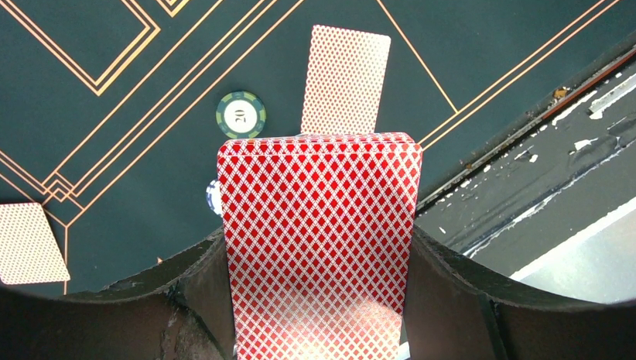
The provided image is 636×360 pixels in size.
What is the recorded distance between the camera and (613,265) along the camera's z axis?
33.4 centimetres

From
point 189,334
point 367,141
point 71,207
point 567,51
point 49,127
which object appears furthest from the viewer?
point 71,207

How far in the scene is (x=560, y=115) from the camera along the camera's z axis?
11.33 inches

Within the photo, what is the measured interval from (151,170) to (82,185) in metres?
0.066

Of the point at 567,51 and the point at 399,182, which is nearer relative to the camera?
the point at 399,182

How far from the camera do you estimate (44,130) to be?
290 mm

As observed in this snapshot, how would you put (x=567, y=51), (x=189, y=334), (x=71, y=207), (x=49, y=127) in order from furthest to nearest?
(x=71, y=207)
(x=49, y=127)
(x=567, y=51)
(x=189, y=334)

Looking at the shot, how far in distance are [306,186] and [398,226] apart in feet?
0.113

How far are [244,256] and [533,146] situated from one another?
0.965 feet

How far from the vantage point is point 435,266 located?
9.3 centimetres

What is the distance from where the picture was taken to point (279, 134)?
29.1 cm

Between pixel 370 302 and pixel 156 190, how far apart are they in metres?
0.254

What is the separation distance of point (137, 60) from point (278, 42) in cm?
11.5

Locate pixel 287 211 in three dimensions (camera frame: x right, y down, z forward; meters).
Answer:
(-0.010, 0.010, 0.106)

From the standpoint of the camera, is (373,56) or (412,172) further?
(373,56)

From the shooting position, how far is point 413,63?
0.271 metres

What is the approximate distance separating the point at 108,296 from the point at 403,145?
0.083 m

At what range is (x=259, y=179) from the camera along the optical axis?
0.102 meters

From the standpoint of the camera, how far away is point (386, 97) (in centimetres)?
28.1

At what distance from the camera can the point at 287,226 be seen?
0.107 meters

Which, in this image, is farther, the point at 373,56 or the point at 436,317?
the point at 373,56

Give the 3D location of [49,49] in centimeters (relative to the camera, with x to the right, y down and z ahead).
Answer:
(-21.3, -10.3, 26.9)

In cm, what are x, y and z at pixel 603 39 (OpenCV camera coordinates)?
(23.2, -11.5, 26.4)
